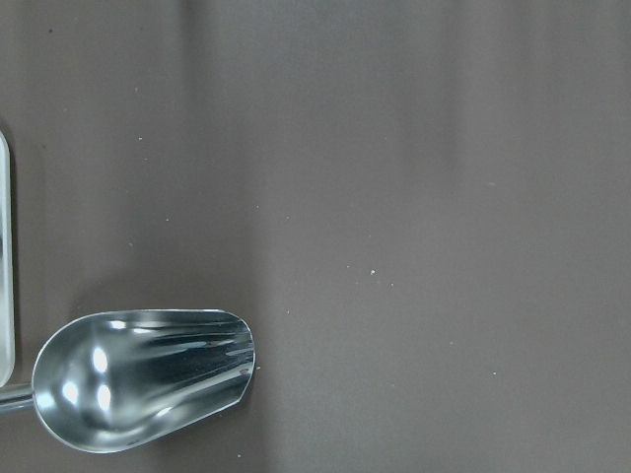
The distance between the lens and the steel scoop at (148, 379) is 337 millimetres.
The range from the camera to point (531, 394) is 347 millimetres.
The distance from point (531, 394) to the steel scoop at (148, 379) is 289 millimetres.
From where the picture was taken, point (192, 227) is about 346 millimetres away.
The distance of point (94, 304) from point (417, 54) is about 310 millimetres.
